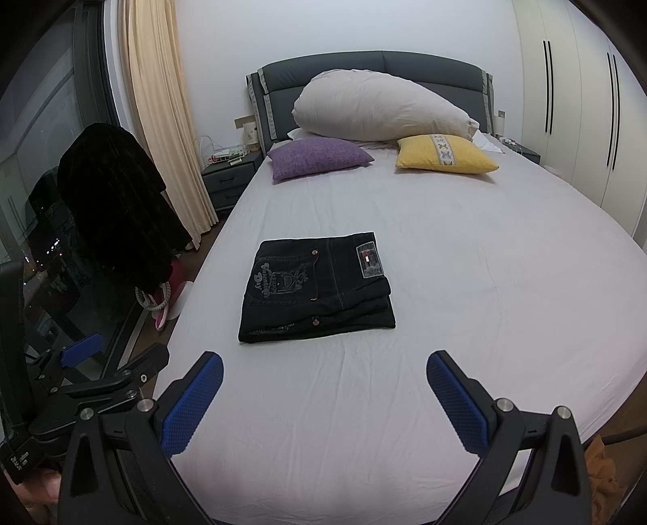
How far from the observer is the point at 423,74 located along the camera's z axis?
4.573ft

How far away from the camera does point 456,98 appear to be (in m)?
1.480

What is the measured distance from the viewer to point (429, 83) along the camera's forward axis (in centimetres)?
143.8
